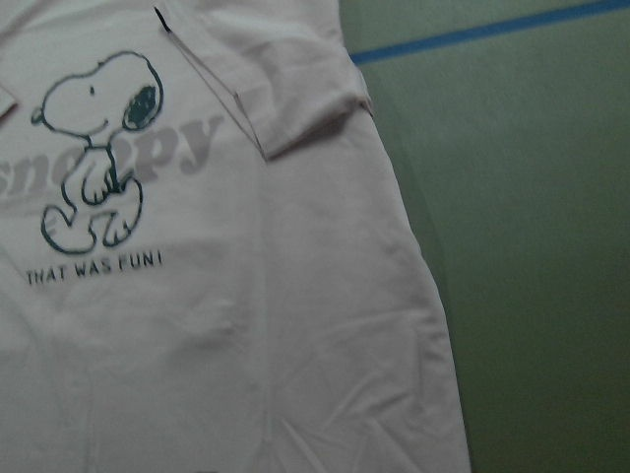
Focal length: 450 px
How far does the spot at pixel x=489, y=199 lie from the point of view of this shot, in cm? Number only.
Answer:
28.2
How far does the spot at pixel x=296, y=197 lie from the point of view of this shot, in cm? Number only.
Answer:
31.1
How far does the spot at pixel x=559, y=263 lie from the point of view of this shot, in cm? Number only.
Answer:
26.4
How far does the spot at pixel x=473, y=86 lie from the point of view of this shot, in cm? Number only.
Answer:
30.3
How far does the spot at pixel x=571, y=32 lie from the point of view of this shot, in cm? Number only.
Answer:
29.8
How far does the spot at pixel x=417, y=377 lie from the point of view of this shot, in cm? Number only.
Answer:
26.5
